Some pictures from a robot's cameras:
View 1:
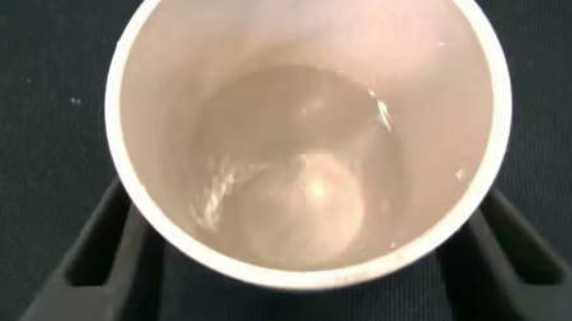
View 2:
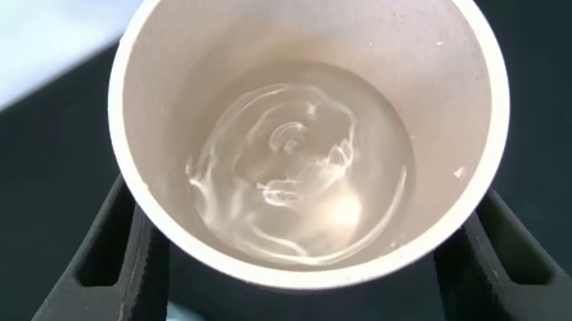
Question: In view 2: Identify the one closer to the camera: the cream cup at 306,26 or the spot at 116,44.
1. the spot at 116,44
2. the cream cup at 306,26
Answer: 2. the cream cup at 306,26

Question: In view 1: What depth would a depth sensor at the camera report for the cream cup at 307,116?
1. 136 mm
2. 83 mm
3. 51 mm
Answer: 1. 136 mm

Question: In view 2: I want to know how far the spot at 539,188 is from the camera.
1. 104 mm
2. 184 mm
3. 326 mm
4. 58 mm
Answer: 3. 326 mm

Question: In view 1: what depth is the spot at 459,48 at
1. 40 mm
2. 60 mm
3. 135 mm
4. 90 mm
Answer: 4. 90 mm

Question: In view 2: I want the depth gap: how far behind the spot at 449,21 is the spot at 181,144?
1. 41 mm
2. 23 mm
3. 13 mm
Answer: 2. 23 mm

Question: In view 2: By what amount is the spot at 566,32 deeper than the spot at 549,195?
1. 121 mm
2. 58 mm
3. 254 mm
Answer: 2. 58 mm

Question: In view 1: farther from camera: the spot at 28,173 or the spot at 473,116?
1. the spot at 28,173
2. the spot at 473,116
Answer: 1. the spot at 28,173

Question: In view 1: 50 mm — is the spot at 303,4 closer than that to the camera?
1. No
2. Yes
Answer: 1. No

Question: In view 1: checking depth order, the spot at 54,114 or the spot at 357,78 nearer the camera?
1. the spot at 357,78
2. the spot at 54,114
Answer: 1. the spot at 357,78

